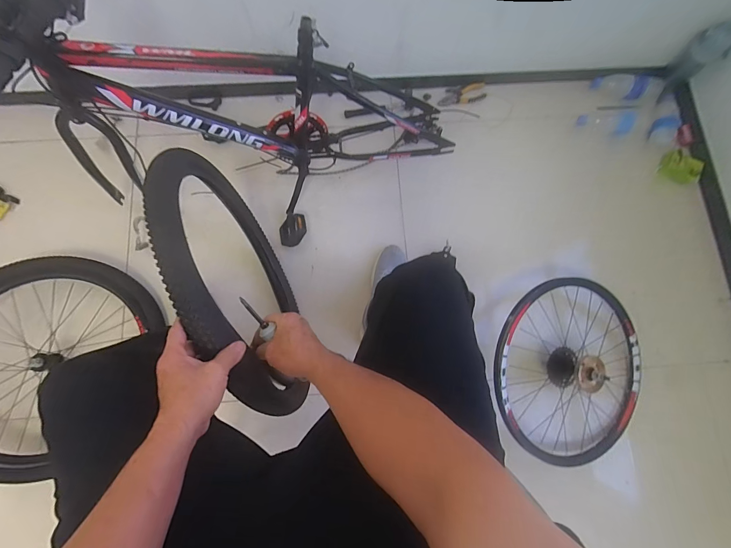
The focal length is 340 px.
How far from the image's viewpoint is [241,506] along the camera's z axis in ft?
1.537

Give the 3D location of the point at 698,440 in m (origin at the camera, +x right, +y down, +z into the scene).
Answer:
(0.916, 0.459, 0.934)

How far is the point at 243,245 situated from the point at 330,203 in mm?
296

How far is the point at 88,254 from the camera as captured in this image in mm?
901

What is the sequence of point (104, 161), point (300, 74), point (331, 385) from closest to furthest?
1. point (331, 385)
2. point (300, 74)
3. point (104, 161)

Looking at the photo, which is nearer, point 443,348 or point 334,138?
point 443,348

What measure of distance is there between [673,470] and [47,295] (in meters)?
1.820

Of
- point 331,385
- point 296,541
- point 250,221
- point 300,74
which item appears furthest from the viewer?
point 250,221

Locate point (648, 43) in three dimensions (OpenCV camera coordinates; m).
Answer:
(0.856, -0.697, 1.026)

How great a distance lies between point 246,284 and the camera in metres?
1.039

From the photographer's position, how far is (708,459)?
0.910m

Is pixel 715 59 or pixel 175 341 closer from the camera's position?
pixel 175 341

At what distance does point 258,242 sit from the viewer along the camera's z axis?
0.878 m

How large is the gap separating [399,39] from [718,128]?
2.839 ft

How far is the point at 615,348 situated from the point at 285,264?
935 millimetres

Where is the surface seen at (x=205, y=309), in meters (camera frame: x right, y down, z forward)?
(-0.211, 0.047, 0.446)

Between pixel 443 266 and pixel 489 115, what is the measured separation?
2.539ft

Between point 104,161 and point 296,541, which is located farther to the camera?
point 104,161

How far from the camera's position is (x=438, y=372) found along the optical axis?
1.513 ft

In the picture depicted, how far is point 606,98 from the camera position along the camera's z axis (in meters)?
1.062

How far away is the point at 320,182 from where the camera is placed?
101.7 centimetres

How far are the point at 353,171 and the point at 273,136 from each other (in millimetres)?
254

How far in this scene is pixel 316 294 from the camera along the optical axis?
1001mm
